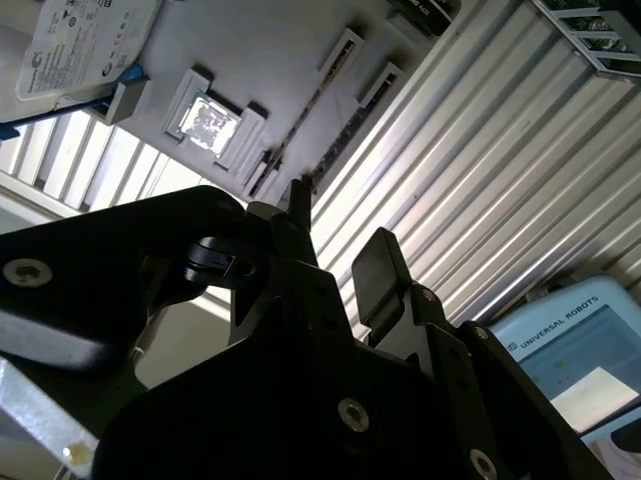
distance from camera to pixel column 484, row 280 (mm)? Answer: It's 382 mm away.
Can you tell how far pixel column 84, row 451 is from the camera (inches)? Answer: The depth is 2.4 in.
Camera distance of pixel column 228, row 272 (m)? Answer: Somewhere near 0.106 m.
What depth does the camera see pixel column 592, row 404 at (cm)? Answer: Close to 42.1 cm.
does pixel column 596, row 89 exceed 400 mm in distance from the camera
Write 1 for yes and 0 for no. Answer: 0
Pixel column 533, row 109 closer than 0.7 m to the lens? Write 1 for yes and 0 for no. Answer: 1
